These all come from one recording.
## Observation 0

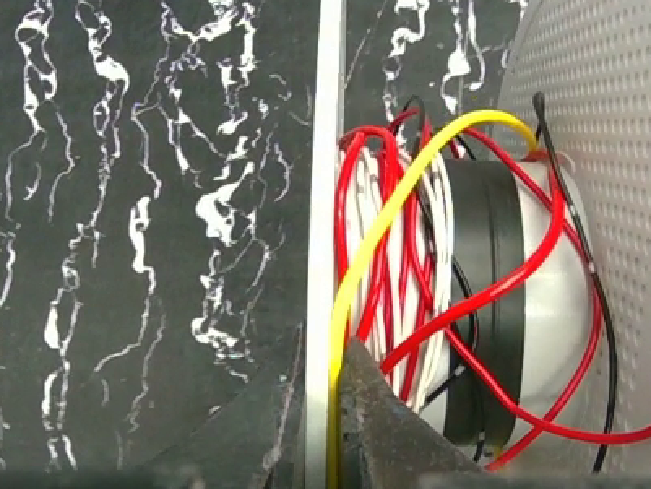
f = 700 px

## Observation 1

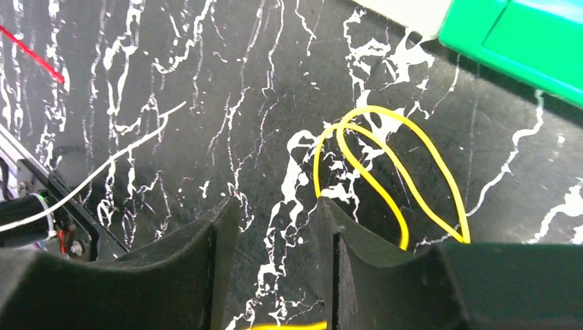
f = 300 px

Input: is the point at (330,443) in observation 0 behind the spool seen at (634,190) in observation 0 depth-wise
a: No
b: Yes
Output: a
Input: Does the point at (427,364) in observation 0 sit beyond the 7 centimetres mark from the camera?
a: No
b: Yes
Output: b
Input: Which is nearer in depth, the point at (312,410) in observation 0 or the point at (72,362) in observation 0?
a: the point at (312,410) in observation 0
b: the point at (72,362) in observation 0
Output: a
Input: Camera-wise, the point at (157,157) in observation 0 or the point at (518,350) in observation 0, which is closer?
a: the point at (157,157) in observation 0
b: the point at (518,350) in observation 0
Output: b
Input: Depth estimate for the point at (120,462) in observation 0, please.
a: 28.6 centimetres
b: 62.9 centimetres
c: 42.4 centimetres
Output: c
